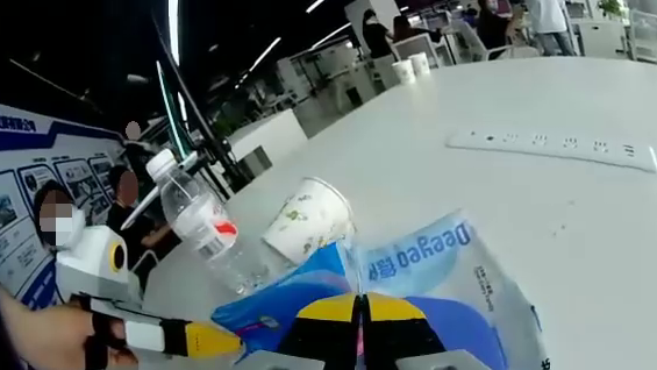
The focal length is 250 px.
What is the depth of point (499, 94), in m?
0.41
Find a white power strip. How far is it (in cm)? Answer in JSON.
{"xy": [549, 146], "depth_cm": 22.4}
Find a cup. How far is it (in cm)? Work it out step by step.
Pixel: (309, 220)
Endpoints: (289, 260), (338, 191)
Size in the image = sqrt((338 - 289)**2 + (260 - 191)**2) = 85 px
Real size ~ 8.2 cm
Depth = focal length * real size / size in the image = 250 * 8.2 / 85 = 24.1 cm
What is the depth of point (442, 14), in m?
2.51
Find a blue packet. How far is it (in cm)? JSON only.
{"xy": [270, 306], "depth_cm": 15.5}
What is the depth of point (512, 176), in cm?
21.9
